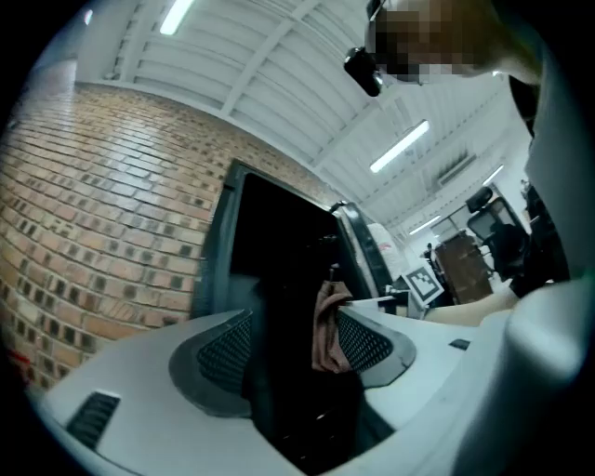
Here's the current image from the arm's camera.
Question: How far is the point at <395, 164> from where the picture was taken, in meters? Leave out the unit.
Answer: 2.277

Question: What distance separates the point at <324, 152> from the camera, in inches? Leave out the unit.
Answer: 77.6

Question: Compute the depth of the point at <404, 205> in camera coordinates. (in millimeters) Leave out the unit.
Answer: 3296

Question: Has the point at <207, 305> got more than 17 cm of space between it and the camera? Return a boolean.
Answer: false

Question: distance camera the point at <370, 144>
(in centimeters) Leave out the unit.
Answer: 192.6

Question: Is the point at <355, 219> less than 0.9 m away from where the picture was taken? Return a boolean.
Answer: true

